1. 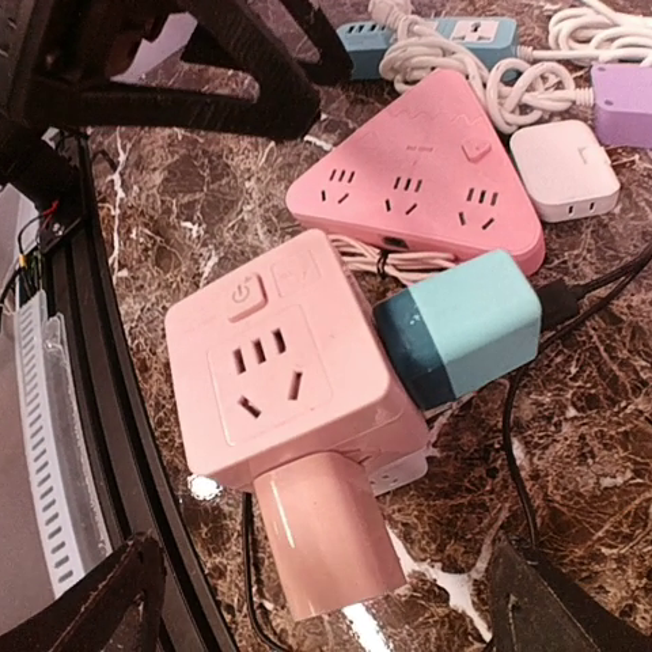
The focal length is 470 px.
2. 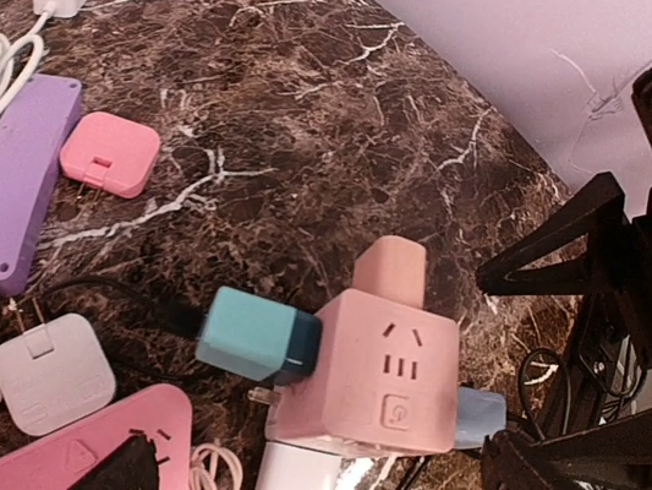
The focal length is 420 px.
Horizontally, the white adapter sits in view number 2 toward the left.
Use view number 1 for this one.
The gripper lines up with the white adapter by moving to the right.
